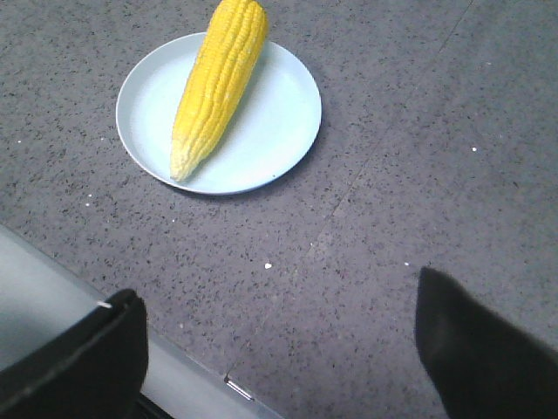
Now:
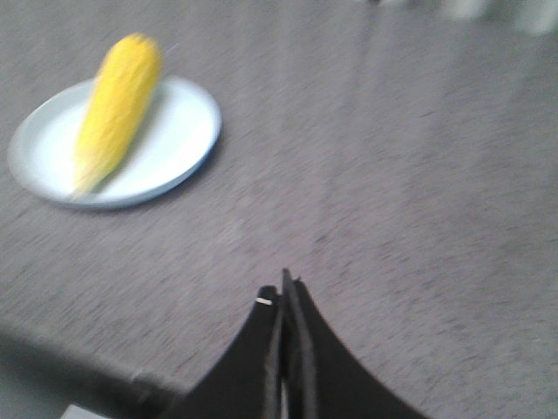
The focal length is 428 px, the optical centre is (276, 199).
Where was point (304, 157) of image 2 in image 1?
[412, 166]
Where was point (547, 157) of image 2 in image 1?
out of view
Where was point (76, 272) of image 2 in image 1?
[172, 261]
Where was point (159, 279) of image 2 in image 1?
[248, 285]
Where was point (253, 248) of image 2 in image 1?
[343, 269]
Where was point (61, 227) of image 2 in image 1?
[160, 206]
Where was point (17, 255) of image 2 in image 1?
[119, 230]
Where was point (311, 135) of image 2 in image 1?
[424, 138]
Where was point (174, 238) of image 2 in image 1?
[266, 241]
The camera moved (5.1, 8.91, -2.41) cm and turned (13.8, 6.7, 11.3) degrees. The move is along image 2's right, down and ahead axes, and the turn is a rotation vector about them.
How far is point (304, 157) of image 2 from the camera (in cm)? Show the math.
Same point in image 1: (412, 166)
Lens distortion: small
With the camera's turn undone = (412, 166) rotated by (-13.8, -6.7, -11.3) degrees = (360, 248)
Shift in y = 248 - 157 = 91 px
Pixels from centre = 248 - 199 = 49 px
Depth = (focal length × move down - pixels from centre × move ahead) / shift = (428 × 8.91 - 49 × (-2.41)) / 91 = (3813.48 - (-118.09)) / 91 = 3931.57 / 91 = 43.2 cm
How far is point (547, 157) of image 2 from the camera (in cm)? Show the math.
Same point in image 1: out of view, so can't triangulate
Depth by eye ≈ 44.9 cm
